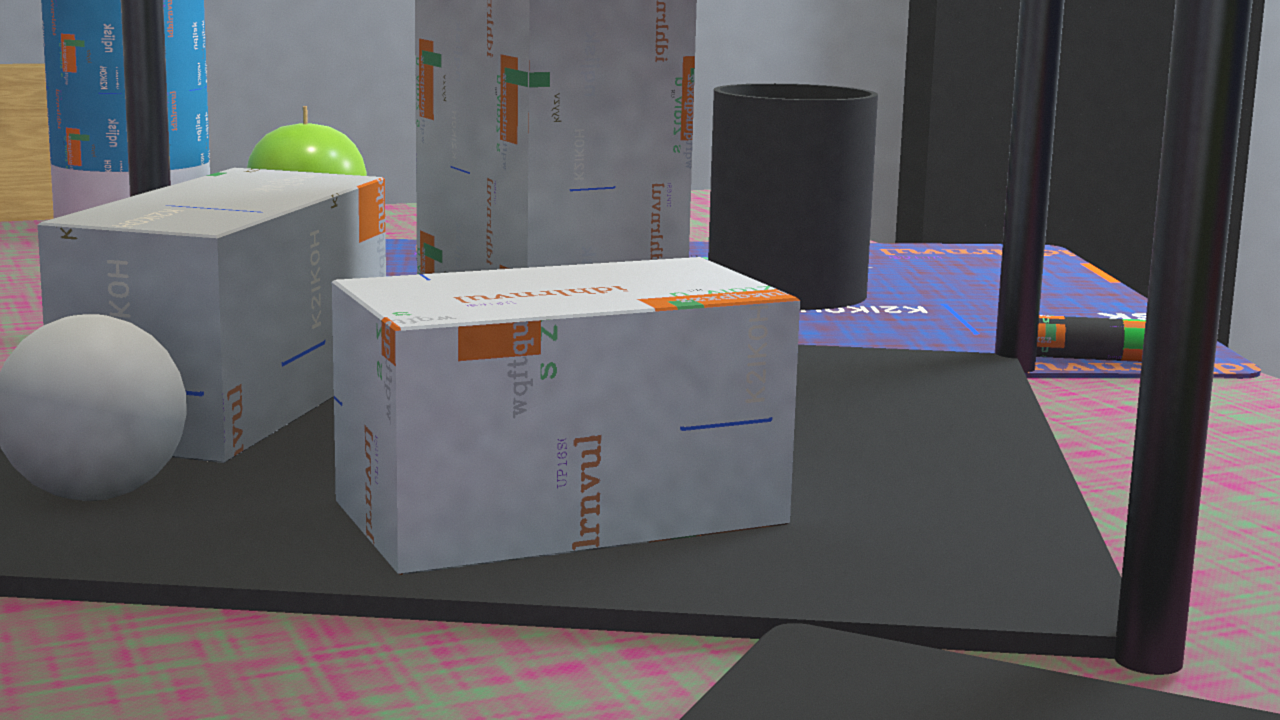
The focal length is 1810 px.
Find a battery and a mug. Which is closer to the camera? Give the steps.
Battery: pixel (1090, 338), depth ≈ 77.5 cm
Mug: pixel (794, 188), depth ≈ 85.3 cm
Depths: 77.5 < 85.3
Answer: battery
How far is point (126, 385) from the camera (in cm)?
53.0
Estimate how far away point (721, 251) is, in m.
0.88
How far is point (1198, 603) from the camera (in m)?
0.52
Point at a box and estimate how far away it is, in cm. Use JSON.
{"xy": [225, 288], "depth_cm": 58.3}
